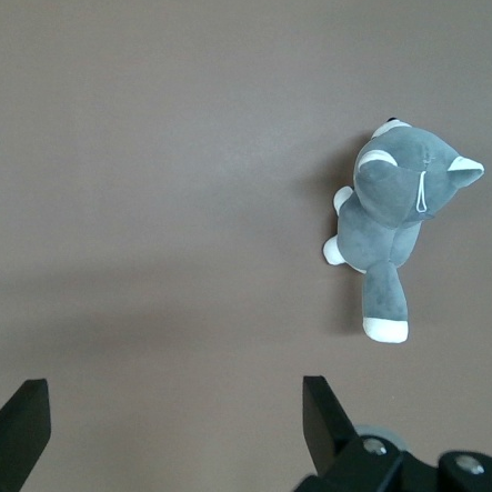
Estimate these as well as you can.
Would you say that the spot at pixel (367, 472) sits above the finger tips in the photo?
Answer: No.
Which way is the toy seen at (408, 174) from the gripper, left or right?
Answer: right
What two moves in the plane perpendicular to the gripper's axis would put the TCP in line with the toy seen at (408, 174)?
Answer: Go 23.7 centimetres to the right and 8.1 centimetres up.
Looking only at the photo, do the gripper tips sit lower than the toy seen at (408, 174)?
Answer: Yes.
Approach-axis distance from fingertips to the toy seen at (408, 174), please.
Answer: 31.6 centimetres from the fingertips.
